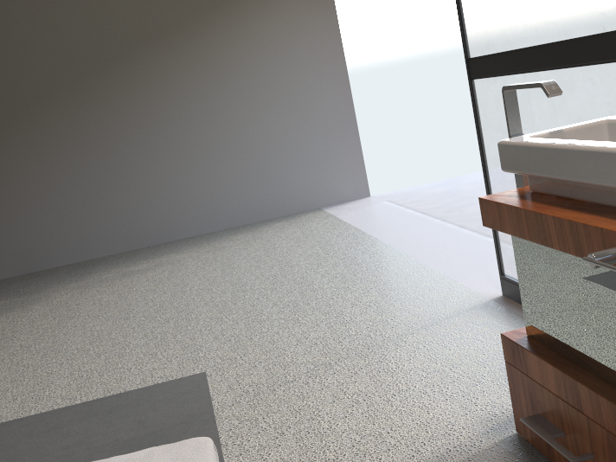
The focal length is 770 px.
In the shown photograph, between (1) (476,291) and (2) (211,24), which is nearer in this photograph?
(1) (476,291)

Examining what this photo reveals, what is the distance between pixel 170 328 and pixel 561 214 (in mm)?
2709

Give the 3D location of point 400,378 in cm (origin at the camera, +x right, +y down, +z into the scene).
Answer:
(34, 54, 283)

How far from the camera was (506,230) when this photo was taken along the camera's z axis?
202 centimetres

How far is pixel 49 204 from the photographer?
6583mm

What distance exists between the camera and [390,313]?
360 cm

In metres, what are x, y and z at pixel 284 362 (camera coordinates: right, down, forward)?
(-0.10, 0.55, 3.23)

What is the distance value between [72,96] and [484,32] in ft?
11.3

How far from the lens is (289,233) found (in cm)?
611

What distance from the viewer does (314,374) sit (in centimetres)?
303

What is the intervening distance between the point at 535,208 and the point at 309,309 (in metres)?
2.18

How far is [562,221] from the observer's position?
1719 millimetres

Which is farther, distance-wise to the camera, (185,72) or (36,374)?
(185,72)

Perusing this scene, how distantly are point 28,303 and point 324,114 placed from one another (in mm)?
3069

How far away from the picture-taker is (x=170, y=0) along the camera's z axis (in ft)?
21.5

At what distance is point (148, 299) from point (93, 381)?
4.52 ft

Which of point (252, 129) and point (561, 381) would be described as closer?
point (561, 381)

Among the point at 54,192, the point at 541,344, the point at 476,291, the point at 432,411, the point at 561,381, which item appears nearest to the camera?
the point at 561,381

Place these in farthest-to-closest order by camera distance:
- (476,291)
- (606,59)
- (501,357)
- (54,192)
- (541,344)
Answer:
(54,192)
(476,291)
(501,357)
(606,59)
(541,344)

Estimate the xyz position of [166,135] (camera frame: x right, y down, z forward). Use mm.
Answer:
(-1245, -841, 6697)

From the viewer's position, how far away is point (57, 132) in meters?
6.51

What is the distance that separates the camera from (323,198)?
278 inches

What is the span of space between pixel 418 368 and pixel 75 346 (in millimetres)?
2035
